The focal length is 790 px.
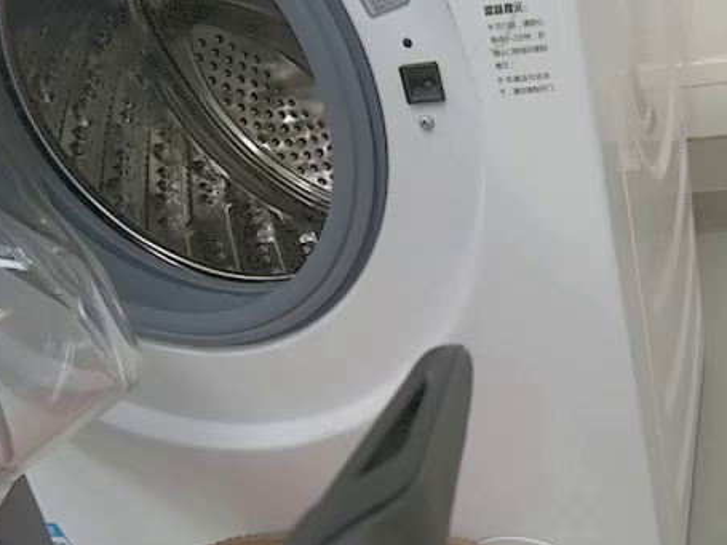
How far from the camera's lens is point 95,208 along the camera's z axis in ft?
2.136

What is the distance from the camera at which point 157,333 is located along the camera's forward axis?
0.621 m

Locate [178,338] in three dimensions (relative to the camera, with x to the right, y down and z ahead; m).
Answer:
(-0.127, 0.047, 0.619)

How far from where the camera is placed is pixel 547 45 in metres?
0.390

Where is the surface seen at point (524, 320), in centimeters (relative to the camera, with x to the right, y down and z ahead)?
(9.3, 2.8, 47.1)

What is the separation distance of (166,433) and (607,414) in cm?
34.0

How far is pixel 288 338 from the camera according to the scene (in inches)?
22.99

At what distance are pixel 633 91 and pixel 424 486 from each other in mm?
468

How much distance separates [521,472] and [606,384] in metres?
0.100

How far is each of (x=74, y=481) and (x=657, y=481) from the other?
0.474 metres

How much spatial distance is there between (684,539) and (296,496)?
32.0cm

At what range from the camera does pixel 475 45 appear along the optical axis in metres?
0.406

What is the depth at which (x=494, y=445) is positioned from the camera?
1.732 feet

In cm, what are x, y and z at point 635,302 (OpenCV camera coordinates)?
(16.5, 1.8, 47.6)

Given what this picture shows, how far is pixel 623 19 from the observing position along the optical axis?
0.473 m

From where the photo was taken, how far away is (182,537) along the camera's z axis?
0.711 metres

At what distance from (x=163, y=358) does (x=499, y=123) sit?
13.09 inches

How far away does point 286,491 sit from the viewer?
62.9cm
